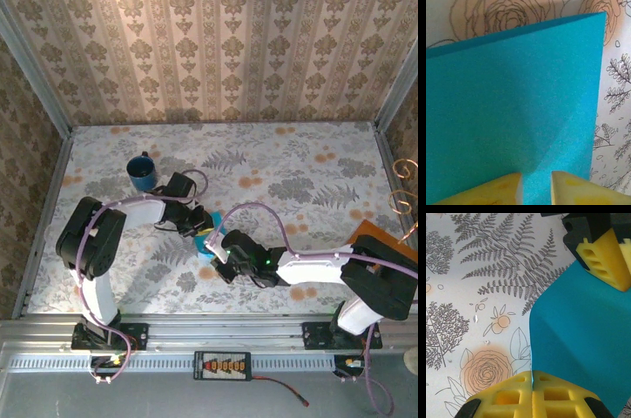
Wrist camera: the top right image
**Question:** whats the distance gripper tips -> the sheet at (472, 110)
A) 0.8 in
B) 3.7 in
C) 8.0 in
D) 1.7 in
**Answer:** D

